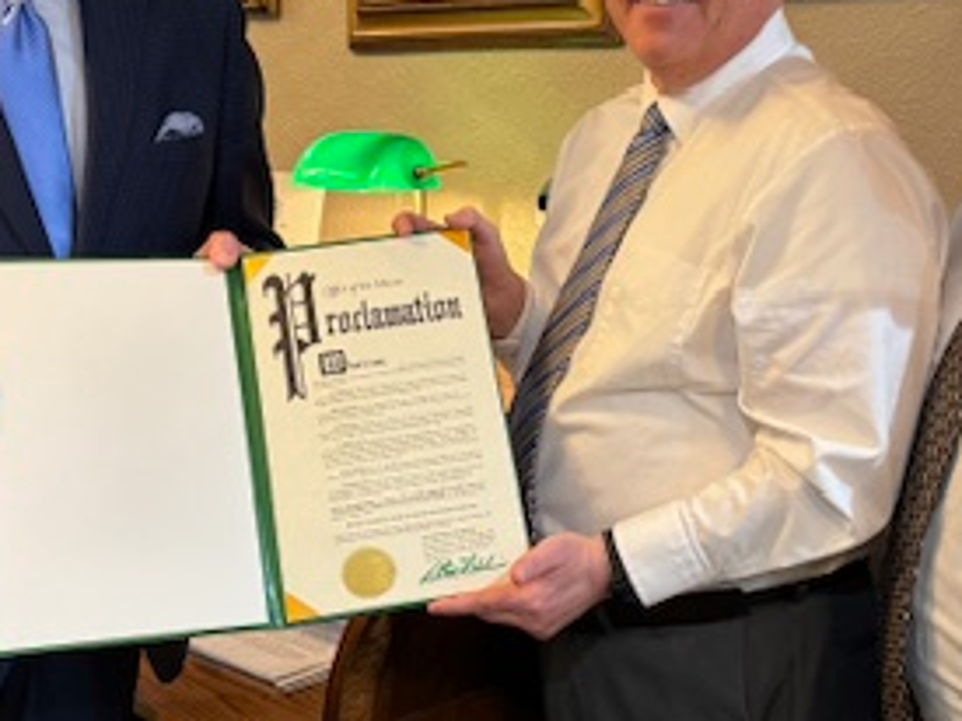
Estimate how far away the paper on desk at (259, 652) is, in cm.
190.2
